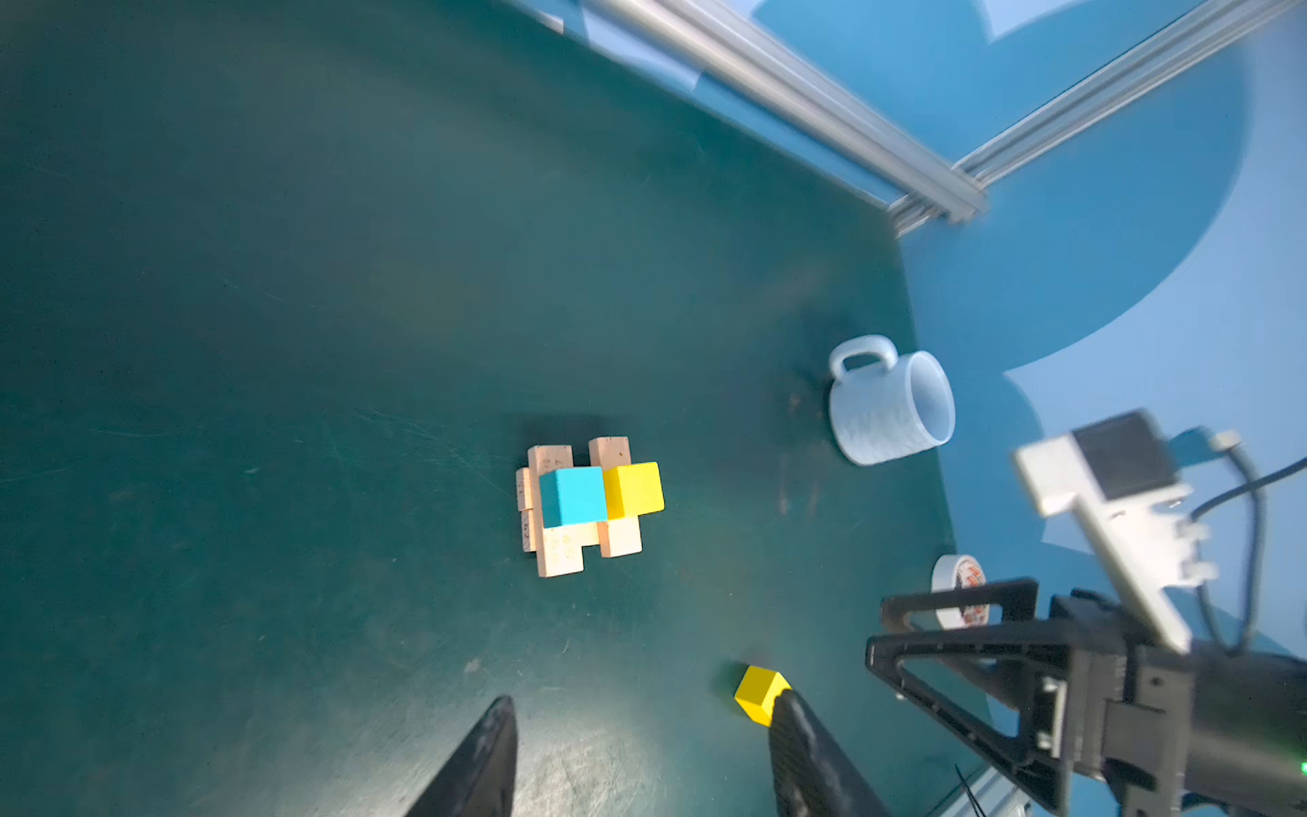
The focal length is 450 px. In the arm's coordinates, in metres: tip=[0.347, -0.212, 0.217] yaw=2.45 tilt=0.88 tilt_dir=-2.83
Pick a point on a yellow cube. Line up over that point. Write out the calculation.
Yellow cube: at (634, 488)
Going straight down, the gripper lands at: (441, 624)
Error right in the picture ≈ 0.090 m
Error up in the picture ≈ 0.071 m
Picture right, in the arm's axes = (cos(yaw), sin(yaw)) = (cos(2.45), sin(2.45)) = (-0.770, 0.638)
Picture up, in the arm's axes = (-sin(yaw), cos(yaw)) = (-0.638, -0.770)
Move = error right × picture right + error up × picture up = 0.090 × (-0.770, 0.638) + 0.071 × (-0.638, -0.770) = (-0.115, 0.003) m
Goal = tip + move = (0.347, -0.212) + (-0.115, 0.003) = (0.232, -0.209) m
Length of the move = √((-0.115)² + 0.003²) = 0.115 m
Lined up before moving (within 0.02 m)? 0.115 ≥ 0.02, so no
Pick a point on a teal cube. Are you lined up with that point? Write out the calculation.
Teal cube: at (573, 495)
Going straight down, the gripper lands at: (441, 624)
Error right in the picture ≈ 0.052 m
Error up in the picture ≈ 0.065 m
Picture right, in the arm's axes = (cos(yaw), sin(yaw)) = (cos(2.45), sin(2.45)) = (-0.770, 0.638)
Picture up, in the arm's axes = (-sin(yaw), cos(yaw)) = (-0.638, -0.770)
Move = error right × picture right + error up × picture up = 0.052 × (-0.770, 0.638) + 0.065 × (-0.638, -0.770) = (-0.082, -0.017) m
Goal = tip + move = (0.347, -0.212) + (-0.082, -0.017) = (0.265, -0.229) m
Length of the move = √((-0.082)² + (-0.017)²) = 0.084 m
Lined up (within 0.02 m)? 0.084 ≥ 0.02, so no
